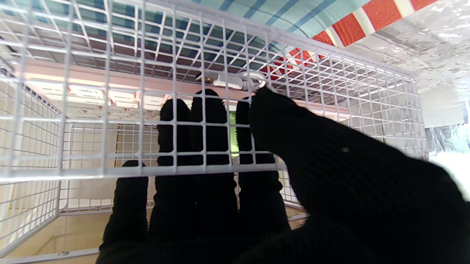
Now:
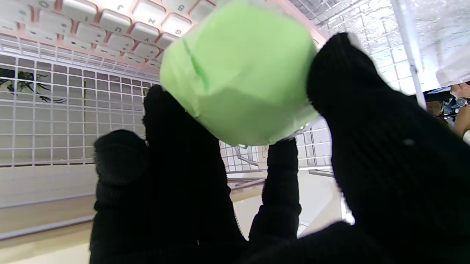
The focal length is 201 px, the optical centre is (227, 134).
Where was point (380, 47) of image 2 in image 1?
[454, 90]
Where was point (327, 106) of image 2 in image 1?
on the gripper
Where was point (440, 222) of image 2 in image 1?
on the gripper
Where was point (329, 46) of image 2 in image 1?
on the gripper
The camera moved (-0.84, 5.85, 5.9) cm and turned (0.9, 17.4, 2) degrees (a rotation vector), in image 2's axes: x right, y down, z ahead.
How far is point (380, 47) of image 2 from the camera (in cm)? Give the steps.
Same point in image 1: (454, 90)
Lens distortion: too large to triangulate
Estimated depth ~ 27.7 cm
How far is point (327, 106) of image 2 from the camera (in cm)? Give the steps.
Same point in image 1: it moves with the camera, so can't triangulate
Estimated depth ~ 7.1 cm
